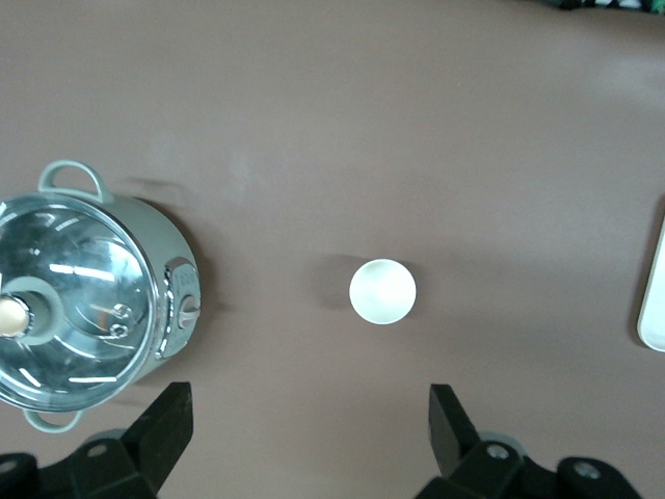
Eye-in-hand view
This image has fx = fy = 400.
At what distance from the camera does the spot at pixel (188, 235) appear, in metres? A rough figure will do. Just the number. 0.56
At what distance from the camera does the spot at pixel (522, 238) appear, in metres? A rough figure will do. Just the number. 0.54
At what distance from the camera does the spot at pixel (297, 301) appear, in metres? A rough figure will do. Just the number. 0.56
